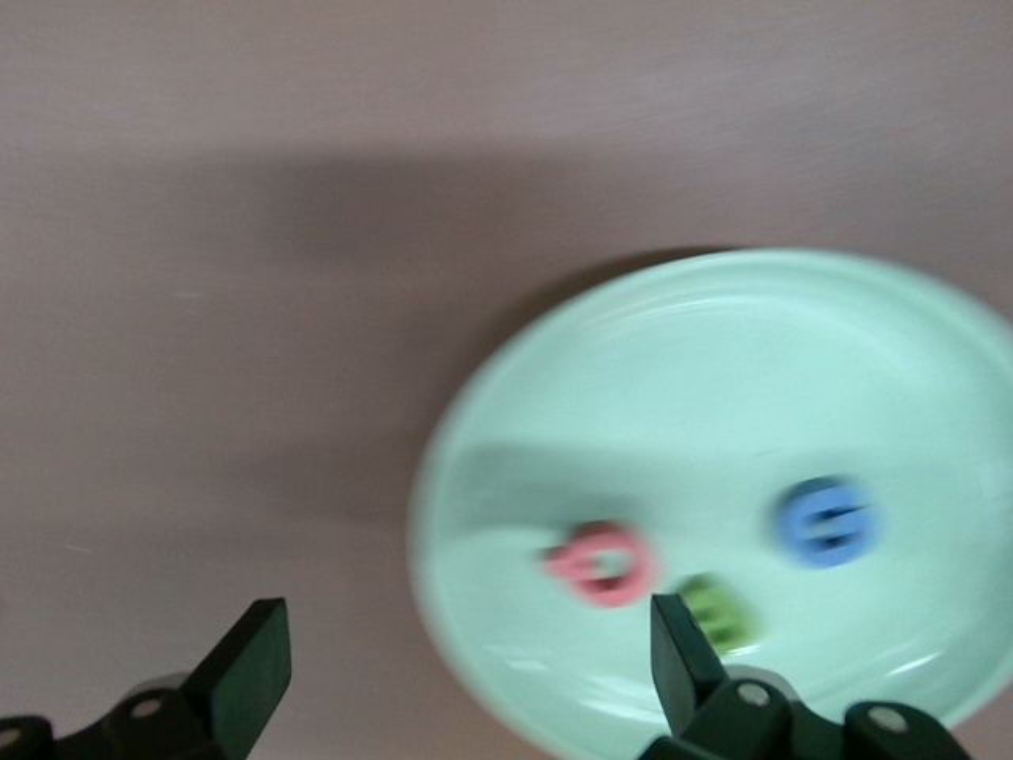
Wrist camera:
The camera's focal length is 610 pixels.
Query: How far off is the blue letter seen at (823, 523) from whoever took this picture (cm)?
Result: 20.4
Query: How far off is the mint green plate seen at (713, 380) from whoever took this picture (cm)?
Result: 19.4
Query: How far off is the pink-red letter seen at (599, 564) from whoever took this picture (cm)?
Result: 21.9
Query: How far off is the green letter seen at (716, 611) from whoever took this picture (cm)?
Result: 21.8
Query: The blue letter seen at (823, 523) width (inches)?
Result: 1.1
